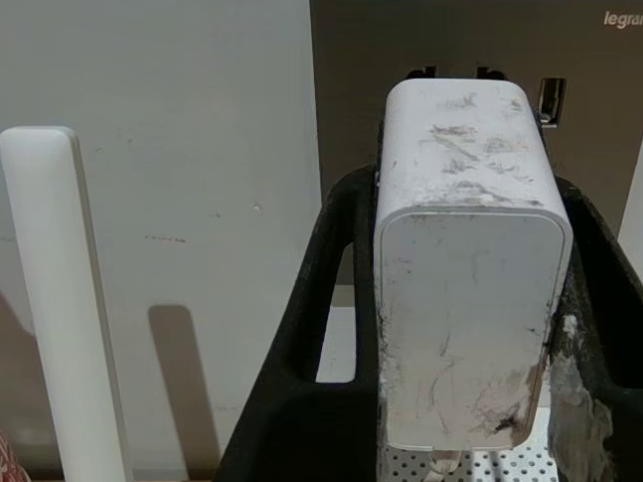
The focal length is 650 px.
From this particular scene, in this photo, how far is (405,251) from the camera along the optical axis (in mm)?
97

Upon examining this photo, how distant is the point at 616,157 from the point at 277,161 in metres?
0.091

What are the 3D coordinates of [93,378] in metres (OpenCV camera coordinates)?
(-0.047, 0.029, 0.144)

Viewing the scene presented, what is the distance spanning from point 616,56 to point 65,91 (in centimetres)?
14.0

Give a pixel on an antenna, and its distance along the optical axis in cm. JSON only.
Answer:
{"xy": [61, 330], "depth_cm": 13.9}

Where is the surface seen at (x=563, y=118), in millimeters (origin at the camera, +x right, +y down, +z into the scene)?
(61, -31, 156)

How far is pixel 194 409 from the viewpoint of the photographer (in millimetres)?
244

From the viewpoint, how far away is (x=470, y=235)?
9.4 cm

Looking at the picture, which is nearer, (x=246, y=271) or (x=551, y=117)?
(x=551, y=117)

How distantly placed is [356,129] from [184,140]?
0.049 meters

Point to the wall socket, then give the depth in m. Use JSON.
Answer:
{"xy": [489, 40], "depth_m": 0.146}

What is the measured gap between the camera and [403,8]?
14.4 centimetres

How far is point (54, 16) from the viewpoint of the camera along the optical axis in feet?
0.541

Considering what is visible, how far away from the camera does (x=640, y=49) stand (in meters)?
0.144

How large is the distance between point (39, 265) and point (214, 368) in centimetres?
10.6

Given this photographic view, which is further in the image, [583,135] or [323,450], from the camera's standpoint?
[583,135]

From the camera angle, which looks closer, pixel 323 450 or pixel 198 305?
pixel 323 450

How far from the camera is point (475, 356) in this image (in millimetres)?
109

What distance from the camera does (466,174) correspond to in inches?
3.88

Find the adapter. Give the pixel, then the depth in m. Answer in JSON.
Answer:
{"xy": [472, 268], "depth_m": 0.098}
